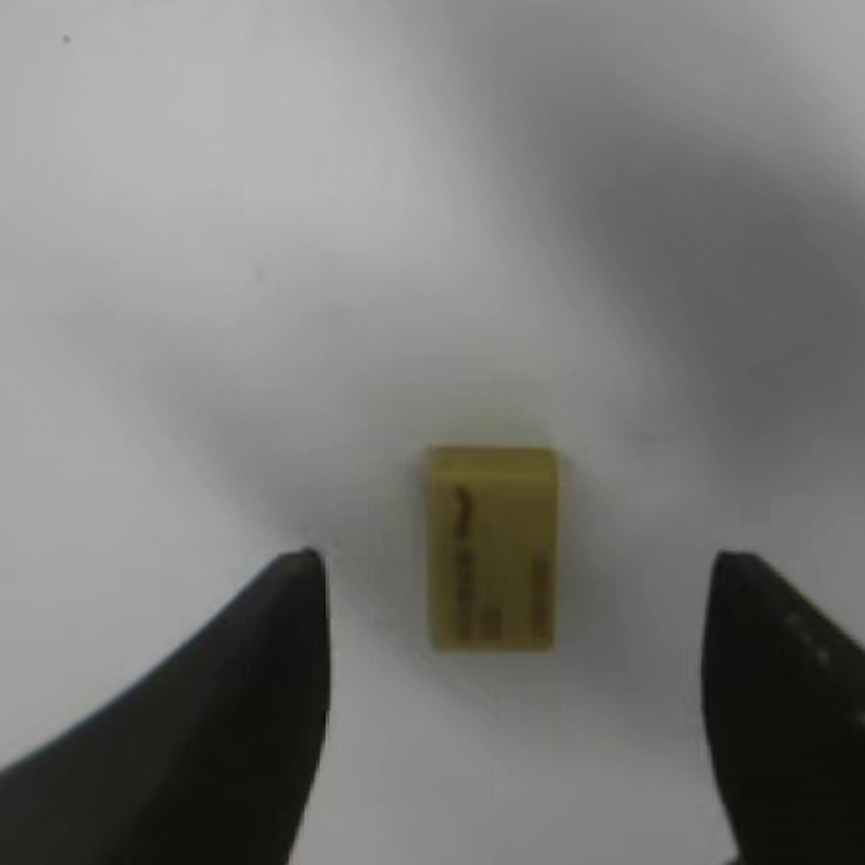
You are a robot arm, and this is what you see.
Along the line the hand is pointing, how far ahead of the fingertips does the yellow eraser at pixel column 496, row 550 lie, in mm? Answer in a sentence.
The approach-axis offset between the TCP and the yellow eraser at pixel column 496, row 550 is 29 millimeters.

